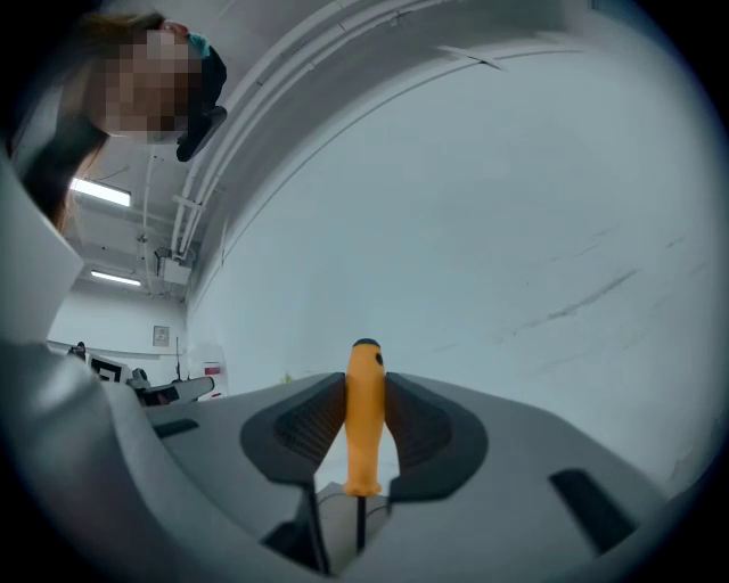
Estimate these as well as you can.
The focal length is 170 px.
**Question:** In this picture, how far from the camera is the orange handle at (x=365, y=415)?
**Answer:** approximately 9.7 cm

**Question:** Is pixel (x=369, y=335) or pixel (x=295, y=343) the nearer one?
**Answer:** pixel (x=369, y=335)

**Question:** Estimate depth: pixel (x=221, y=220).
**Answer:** approximately 175.8 cm

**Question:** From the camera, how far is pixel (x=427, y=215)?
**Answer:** approximately 39.9 cm

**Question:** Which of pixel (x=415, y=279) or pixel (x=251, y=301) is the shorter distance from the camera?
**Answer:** pixel (x=415, y=279)

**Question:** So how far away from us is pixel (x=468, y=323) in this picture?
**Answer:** approximately 32.1 cm

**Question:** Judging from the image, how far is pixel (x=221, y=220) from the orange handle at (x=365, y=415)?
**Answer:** approximately 269.2 cm

